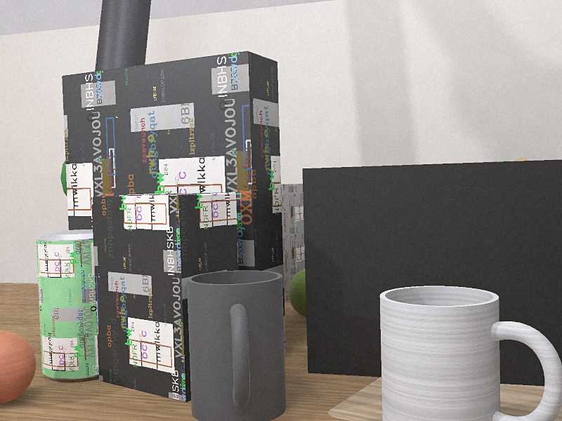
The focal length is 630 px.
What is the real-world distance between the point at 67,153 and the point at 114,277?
171 millimetres

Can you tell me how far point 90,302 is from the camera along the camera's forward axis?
517 millimetres

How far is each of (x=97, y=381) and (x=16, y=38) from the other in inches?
37.32

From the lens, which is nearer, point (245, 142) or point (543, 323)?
point (543, 323)

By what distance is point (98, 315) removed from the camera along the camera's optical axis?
0.517 meters

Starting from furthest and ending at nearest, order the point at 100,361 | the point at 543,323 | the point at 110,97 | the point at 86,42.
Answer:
the point at 86,42
the point at 110,97
the point at 100,361
the point at 543,323

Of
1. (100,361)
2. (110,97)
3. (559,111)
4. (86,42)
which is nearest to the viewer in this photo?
(100,361)

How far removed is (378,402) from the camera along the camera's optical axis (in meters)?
0.452

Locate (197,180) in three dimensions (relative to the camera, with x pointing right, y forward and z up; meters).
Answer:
(-0.073, 0.548, 0.026)

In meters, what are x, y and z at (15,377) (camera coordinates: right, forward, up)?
(-0.192, 0.456, -0.120)

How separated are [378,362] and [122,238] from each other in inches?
8.92

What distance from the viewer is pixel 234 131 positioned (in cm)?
52.9

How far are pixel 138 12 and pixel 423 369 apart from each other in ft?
1.971

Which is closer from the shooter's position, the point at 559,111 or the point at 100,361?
the point at 100,361

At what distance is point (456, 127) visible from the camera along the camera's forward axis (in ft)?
3.403

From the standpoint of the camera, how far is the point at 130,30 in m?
0.771

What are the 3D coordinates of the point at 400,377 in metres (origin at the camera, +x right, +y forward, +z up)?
(0.067, 0.356, -0.094)

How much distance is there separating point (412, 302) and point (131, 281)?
0.219 meters

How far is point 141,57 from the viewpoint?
2.569 ft

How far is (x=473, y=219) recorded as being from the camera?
0.484 meters

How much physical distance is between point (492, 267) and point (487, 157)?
587 millimetres

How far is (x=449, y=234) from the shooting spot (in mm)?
489
